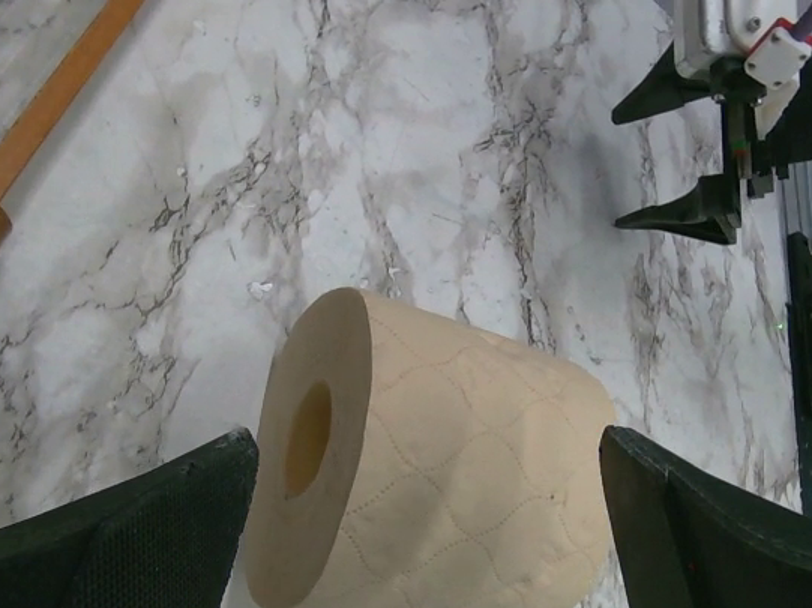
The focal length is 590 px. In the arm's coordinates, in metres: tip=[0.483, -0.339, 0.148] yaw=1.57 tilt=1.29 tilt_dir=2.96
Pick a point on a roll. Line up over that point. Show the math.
Roll: at (430, 487)
Going straight down, the gripper lands at: (390, 456)
Offset right in the picture: about 0.015 m
Offset up in the picture: about -0.007 m
Picture right, in the arm's axes = (cos(yaw), sin(yaw)) = (cos(1.57), sin(1.57)) = (0.001, 1.000)
Picture up, in the arm's axes = (-sin(yaw), cos(yaw)) = (-1.000, 0.001)
Move = offset right * picture right + offset up * picture up = 0.015 * (0.001, 1.000) + (-0.007) * (-1.000, 0.001) = (0.007, 0.015) m
Goal = tip + move = (0.483, -0.339) + (0.007, 0.015) = (0.490, -0.324) m
Length of the move = sqrt(0.007^2 + 0.015^2) = 0.017 m
Lined up to begin with (within 0.02 m)? 0.017 < 0.02, so yes
